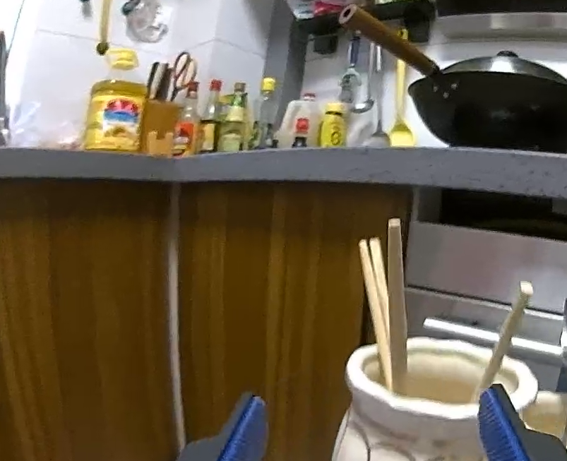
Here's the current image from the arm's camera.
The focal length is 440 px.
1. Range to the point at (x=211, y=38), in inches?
46.9 inches
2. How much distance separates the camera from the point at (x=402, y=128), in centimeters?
109.2 centimeters
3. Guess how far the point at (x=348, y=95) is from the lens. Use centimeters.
116.6 centimeters
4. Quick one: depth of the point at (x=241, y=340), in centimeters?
69.2 centimeters
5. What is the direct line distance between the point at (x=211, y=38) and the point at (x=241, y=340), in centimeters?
90.9 centimeters
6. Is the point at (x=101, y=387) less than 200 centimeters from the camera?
yes
